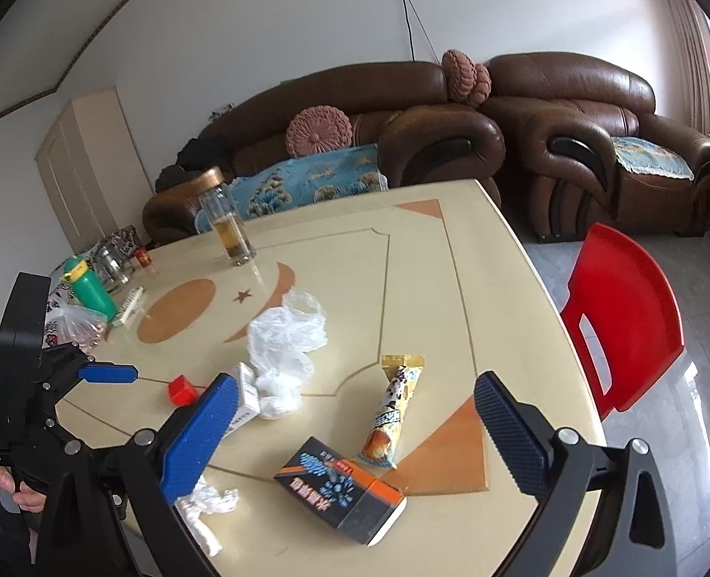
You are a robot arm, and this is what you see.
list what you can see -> table, dark box, snack packet, plastic bag, crumpled tissue, bottles, red chair, brown sofas, cushions, cabinet
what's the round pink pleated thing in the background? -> It's a cushion on the brown sofa.
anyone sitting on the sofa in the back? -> No, nobody is sitting on the sofa.
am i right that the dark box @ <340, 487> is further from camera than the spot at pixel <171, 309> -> No.
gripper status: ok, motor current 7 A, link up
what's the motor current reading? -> 7 A
